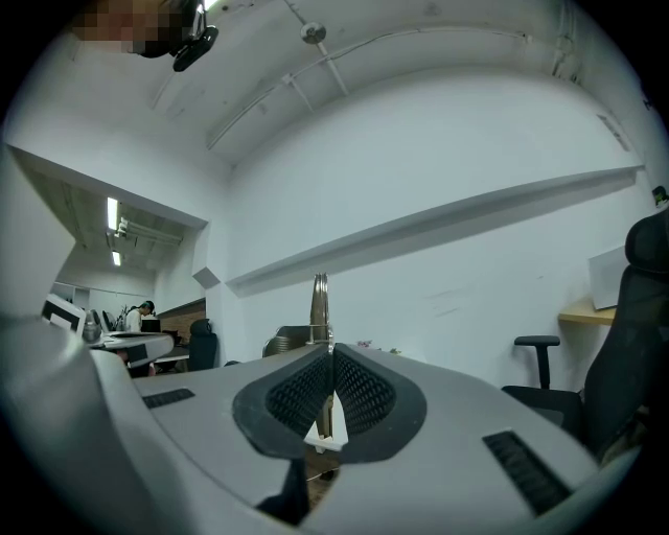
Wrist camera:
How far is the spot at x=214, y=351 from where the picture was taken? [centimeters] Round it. ~115 centimeters
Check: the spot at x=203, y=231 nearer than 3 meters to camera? Yep
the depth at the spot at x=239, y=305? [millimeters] ~1451 millimeters
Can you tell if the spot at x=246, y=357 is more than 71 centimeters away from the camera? Yep
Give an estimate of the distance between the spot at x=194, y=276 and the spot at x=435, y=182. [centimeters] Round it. ~226 centimeters
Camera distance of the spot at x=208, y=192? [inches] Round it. ~60 inches
